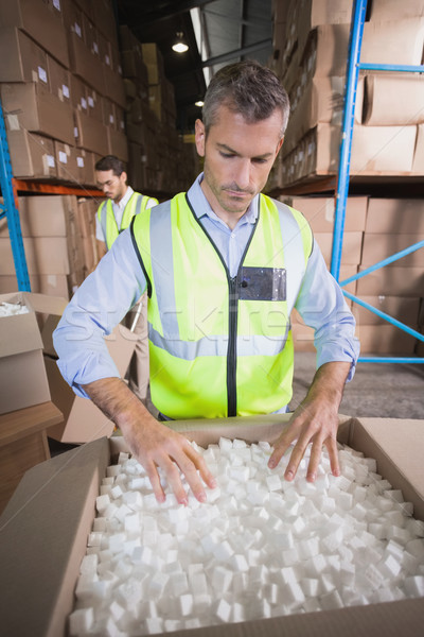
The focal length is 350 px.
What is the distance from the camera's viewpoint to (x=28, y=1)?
7.50 feet

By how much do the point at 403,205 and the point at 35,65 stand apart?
302 centimetres

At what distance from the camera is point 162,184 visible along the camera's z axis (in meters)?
6.84

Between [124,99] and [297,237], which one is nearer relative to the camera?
[297,237]

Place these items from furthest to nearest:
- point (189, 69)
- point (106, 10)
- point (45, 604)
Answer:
point (189, 69)
point (106, 10)
point (45, 604)

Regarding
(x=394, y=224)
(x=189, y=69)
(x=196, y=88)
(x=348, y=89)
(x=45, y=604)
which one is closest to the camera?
(x=45, y=604)

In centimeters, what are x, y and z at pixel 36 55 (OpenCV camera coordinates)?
(-123, -183, 245)

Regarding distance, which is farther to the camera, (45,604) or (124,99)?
(124,99)

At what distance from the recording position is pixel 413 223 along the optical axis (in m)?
3.02

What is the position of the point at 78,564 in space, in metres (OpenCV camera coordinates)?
(-0.21, 0.39, 0.56)

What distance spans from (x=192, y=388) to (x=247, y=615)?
1.97 feet

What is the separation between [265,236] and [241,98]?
0.36 metres

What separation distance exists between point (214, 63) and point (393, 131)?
872 centimetres

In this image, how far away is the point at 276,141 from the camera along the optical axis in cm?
95

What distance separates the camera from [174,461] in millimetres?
716

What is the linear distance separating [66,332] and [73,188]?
3.12 metres

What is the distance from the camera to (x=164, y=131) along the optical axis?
685 cm

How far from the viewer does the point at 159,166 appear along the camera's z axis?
21.1 ft

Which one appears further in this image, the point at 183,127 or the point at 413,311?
the point at 183,127

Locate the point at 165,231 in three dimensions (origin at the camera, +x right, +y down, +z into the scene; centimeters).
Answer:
(-13, -25, 102)

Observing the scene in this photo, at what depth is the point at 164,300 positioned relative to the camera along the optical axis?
1.04 meters

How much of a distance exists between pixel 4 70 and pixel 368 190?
135 inches

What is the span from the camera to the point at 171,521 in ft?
2.13
